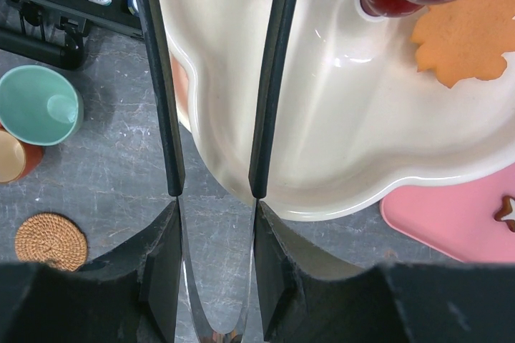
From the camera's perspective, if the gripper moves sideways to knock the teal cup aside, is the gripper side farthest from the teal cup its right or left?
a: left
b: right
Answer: b
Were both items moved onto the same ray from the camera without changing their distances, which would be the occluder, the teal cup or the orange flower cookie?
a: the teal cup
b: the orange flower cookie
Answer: b
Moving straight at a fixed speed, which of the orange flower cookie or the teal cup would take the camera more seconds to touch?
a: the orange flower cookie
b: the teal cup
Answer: b
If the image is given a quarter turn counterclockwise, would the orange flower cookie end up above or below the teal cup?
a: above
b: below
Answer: a
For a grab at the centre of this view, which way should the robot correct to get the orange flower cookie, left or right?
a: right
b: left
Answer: a
